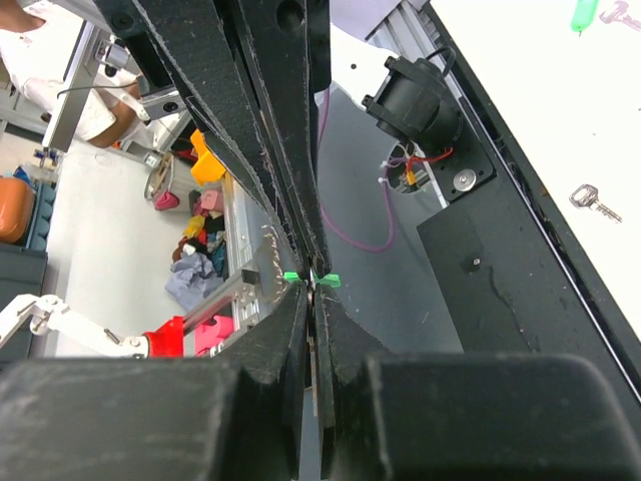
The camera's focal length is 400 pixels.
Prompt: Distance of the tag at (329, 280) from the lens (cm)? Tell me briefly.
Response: Seen from the camera, the tag at (329, 280) lies at a depth of 14.4 centimeters.

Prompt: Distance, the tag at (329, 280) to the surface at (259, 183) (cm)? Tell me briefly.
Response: Going straight from the tag at (329, 280) to the surface at (259, 183) covers 4.4 centimeters.

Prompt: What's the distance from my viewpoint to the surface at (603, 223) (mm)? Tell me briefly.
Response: The distance between the lens and the surface at (603, 223) is 382 millimeters.

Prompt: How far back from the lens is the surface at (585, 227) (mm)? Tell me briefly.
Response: Measured from the camera, the surface at (585, 227) is 392 millimeters away.

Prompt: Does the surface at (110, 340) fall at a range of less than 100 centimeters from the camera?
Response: yes

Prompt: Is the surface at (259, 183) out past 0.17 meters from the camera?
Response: no

